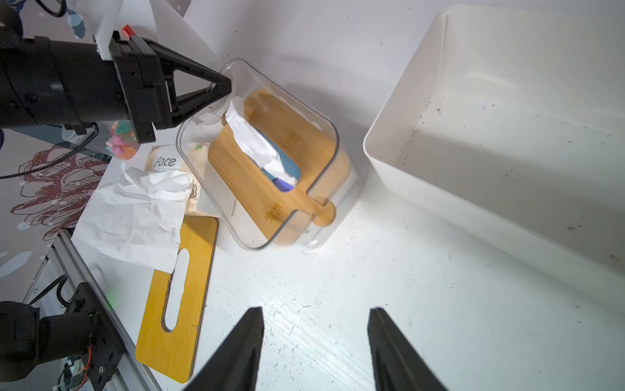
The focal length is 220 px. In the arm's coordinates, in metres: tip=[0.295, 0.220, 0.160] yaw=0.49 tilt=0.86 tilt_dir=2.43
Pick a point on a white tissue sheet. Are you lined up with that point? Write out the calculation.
White tissue sheet: at (133, 213)
Spot straight below the gripper: (371, 291)
Gap right in the picture ≈ -0.294 m
Gap up in the picture ≈ 0.084 m
Picture right, in the arm's axes = (cos(yaw), sin(yaw)) = (cos(0.49), sin(0.49)) = (0.882, 0.471)
Picture up, in the arm's axes = (-sin(yaw), cos(yaw)) = (-0.471, 0.882)
Move = gap right × picture right + gap up × picture up = -0.294 × (0.882, 0.471) + 0.084 × (-0.471, 0.882) = (-0.299, -0.064) m
New position = tip + move = (0.295, 0.220) + (-0.299, -0.064) = (-0.004, 0.156) m
Distance to move = √((-0.299)² + (-0.064)²) = 0.306 m
Lined up (within 0.02 m)? 0.306 ≥ 0.02, so no
